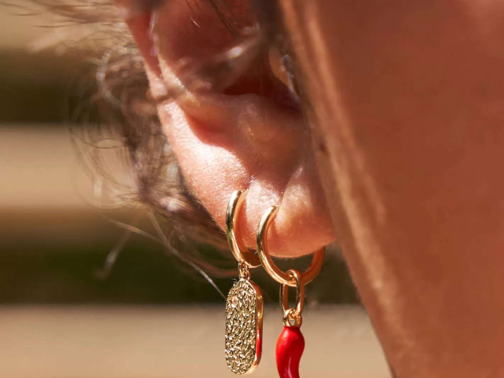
- true width of the small gold hoop at 270,261: 0.012 meters
- the gold textured oval pendant width, estimated: 0.006 meters
- estimated depth of the red enamel chili pepper charm at 291,377: 0.159 meters
- true length of the gold textured oval pendant: 0.016 meters
